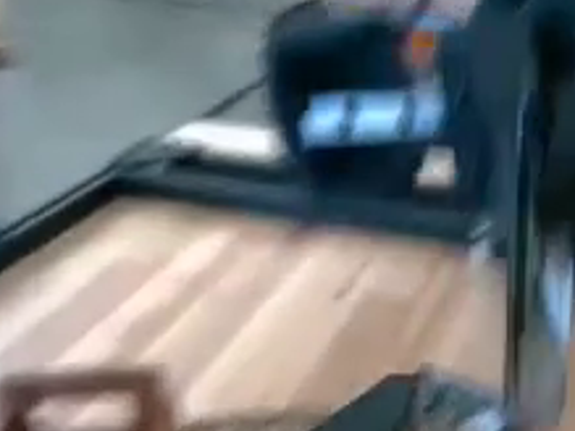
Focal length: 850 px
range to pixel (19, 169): 125.9 inches
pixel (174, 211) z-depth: 28.5 inches
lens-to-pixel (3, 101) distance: 151.2 inches
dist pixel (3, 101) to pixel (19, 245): 131.9 inches
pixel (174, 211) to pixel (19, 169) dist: 102.3 inches
